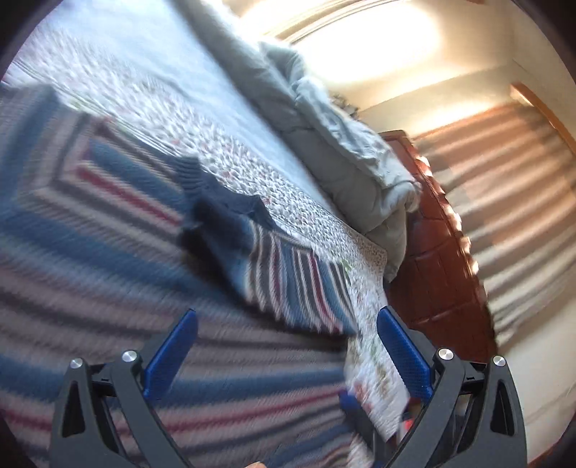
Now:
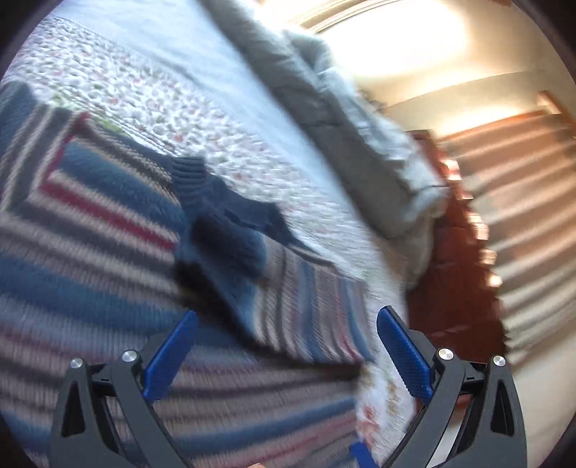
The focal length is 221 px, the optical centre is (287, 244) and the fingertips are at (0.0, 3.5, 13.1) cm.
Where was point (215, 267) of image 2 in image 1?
[213, 240]
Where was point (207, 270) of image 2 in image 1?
[207, 241]
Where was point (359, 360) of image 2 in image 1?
[342, 333]
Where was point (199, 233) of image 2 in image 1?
[199, 214]
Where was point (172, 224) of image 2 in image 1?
[178, 206]
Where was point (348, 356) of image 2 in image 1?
[331, 328]
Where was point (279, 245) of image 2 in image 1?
[264, 230]
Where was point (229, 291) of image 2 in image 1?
[224, 260]
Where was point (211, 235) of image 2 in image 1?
[209, 216]
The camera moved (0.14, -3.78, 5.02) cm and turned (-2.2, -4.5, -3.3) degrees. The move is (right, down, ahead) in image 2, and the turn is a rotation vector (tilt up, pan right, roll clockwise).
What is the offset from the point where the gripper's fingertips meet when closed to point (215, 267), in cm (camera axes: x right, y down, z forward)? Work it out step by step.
In image 1: (213, 240)
Lens distortion: small
With the camera's turn undone = (213, 240) rotated by (2.2, 4.5, 3.3) degrees = (232, 228)
Shift in y = 228 - 267 = -39 px
Pixels from centre = 228 - 244 = -16 px
Depth = (focal length * move down - pixels from centre * move ahead) / shift = (221 * (-3.78) - (-16) * 5.02) / (-39) = (-835.38 - (-80.32)) / (-39) = -755.06 / (-39) = 19.4 cm
Right of the camera ~ -6.6 cm
Down from the camera ~ 2.1 cm
From the fingertips = (right, down, depth) - fingertips = (-6.6, 2.1, 19.4) - (0.0, 3.5, 13.1) = (-6.6, -1.4, 6.3) cm
Between the fingers? no
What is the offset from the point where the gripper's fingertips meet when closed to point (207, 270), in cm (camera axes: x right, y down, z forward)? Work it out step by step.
In image 1: (207, 241)
Lens distortion: small
With the camera's turn undone = (207, 241) rotated by (2.2, 4.5, 3.3) degrees = (227, 229)
Shift in y = 229 - 270 = -41 px
Pixels from centre = 229 - 244 = -15 px
Depth = (focal length * move down - pixels from centre * move ahead) / shift = (221 * (-3.78) - (-15) * 5.02) / (-41) = (-835.38 - (-75.3)) / (-41) = -760.08 / (-41) = 18.5 cm
Right of the camera ~ -7.1 cm
Down from the camera ~ 2.3 cm
From the fingertips = (right, down, depth) - fingertips = (-7.1, 2.3, 18.5) - (0.0, 3.5, 13.1) = (-7.1, -1.2, 5.4) cm
Between the fingers? no
